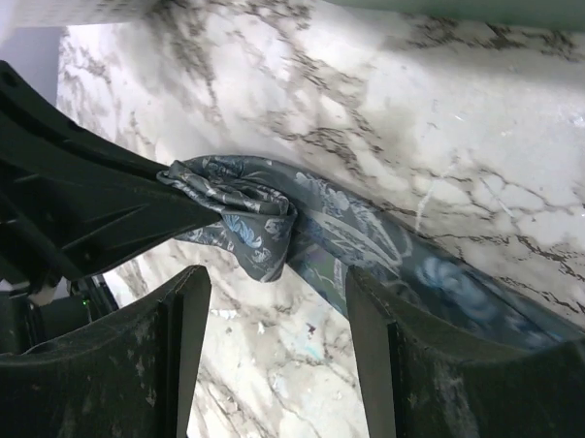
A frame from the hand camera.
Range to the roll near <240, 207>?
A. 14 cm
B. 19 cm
B.
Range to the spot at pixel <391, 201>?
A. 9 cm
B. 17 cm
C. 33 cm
B.
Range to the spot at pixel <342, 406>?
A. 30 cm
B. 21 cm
B.
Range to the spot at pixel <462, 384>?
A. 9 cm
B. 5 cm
B.
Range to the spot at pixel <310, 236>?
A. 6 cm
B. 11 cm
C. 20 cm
C.
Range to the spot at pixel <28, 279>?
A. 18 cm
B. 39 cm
A.
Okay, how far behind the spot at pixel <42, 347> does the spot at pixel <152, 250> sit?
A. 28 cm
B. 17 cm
A.
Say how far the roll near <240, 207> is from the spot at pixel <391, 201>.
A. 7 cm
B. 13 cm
A.
